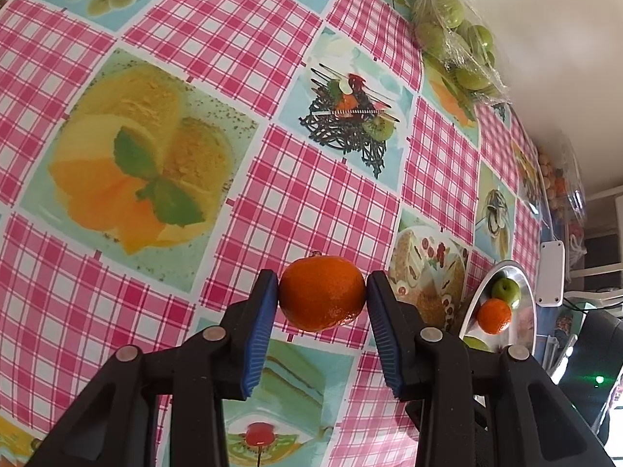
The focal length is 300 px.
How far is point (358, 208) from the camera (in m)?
0.221
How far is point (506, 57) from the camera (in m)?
0.389
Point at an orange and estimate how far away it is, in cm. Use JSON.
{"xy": [320, 290], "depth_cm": 11.2}
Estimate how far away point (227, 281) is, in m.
0.161
